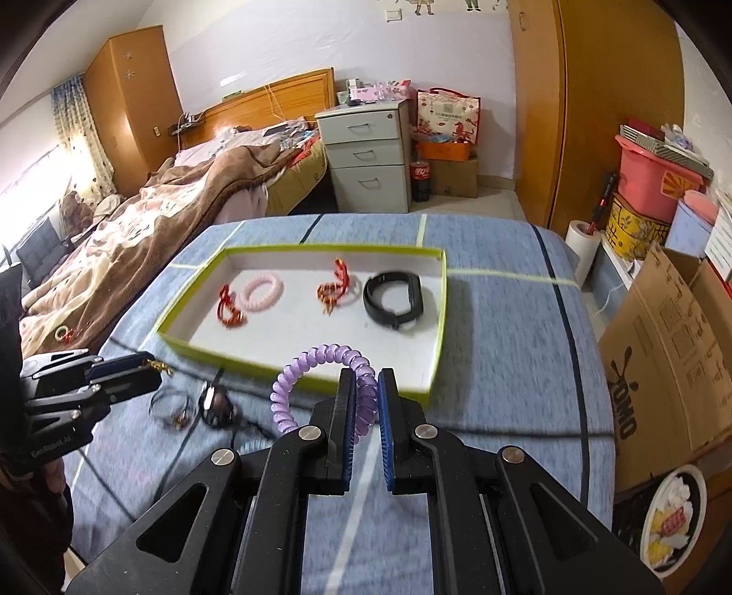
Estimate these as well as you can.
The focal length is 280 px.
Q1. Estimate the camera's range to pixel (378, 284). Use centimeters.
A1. 27.7cm

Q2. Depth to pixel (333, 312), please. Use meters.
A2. 0.268m

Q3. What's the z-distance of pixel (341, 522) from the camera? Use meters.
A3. 0.140m

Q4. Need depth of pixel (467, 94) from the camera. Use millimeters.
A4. 1188mm

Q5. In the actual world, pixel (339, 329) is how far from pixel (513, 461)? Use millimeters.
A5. 202mm

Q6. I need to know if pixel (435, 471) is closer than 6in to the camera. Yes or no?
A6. yes

